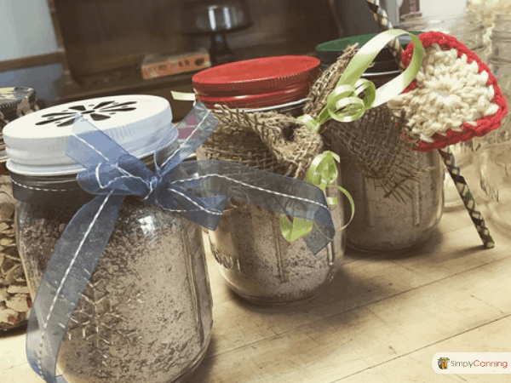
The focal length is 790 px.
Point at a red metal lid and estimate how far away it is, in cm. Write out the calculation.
Location: (256, 76)
Endpoints: (193, 84), (318, 67)
Size in pixels = sqrt((318 - 193)^2 + (84 - 67)^2) = 126 px
Real size: about 6.6 cm
Distance = focal length * real size / size in pixels = 790 * 6.6 / 126 = 41.4 cm
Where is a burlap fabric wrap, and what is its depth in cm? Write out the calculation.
Location: (305, 145)
Endpoints: (216, 131), (412, 146)
Size in pixels = sqrt((412 - 216)^2 + (146 - 131)^2) = 197 px
Real size: about 10.2 cm
Distance = focal length * real size / size in pixels = 790 * 10.2 / 197 = 40.9 cm
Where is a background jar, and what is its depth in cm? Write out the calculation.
Location: (255, 225)
Endpoints: (255, 61), (277, 303)
Size in pixels = sqrt((277 - 255)^2 + (303 - 61)^2) = 243 px
Real size: about 13.4 cm
Distance = focal length * real size / size in pixels = 790 * 13.4 / 243 = 43.6 cm
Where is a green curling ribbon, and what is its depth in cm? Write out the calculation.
Location: (350, 112)
Endpoints: (285, 238), (398, 29)
Size in pixels = sqrt((398 - 285)^2 + (238 - 29)^2) = 238 px
Real size: about 12.3 cm
Distance = focal length * real size / size in pixels = 790 * 12.3 / 238 = 40.8 cm
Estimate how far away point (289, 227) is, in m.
0.403
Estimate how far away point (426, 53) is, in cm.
42.7
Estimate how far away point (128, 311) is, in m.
0.370
